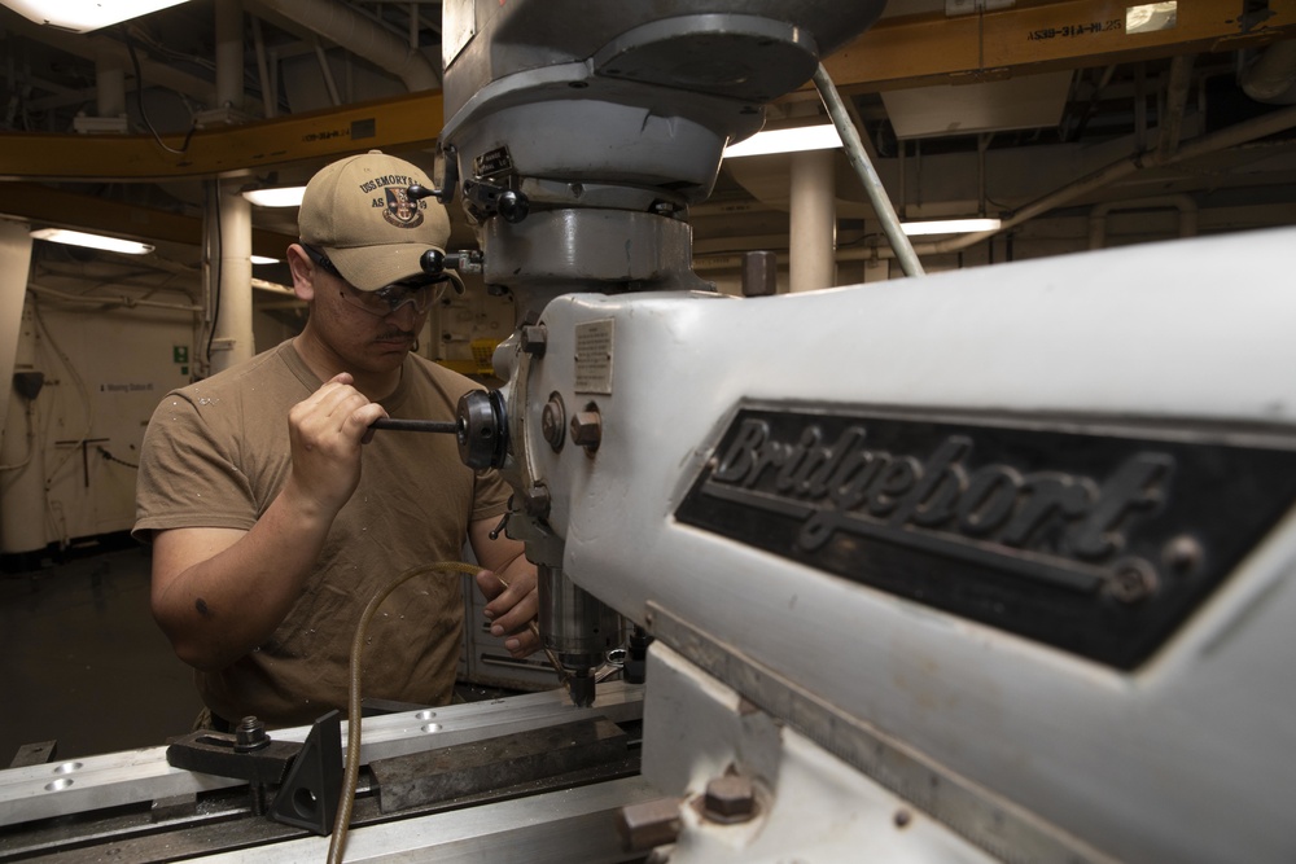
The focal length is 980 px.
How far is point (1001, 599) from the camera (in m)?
0.609
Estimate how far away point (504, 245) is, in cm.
114.9
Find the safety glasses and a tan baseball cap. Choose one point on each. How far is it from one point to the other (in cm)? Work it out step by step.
Safety glasses: pixel (385, 293), depth ≈ 147.4 cm
Tan baseball cap: pixel (372, 219), depth ≈ 145.5 cm
Offset across the image ≈ 10.8 cm
Depth offset = 147.4 - 145.5 = 1.9 cm
Straight-line distance = √(offset across the image² + depth offset²) = √(10.8² + 1.9²) = 11.0 cm
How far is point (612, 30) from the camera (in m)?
0.989
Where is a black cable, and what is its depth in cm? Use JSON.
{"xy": [141, 99], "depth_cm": 356.8}
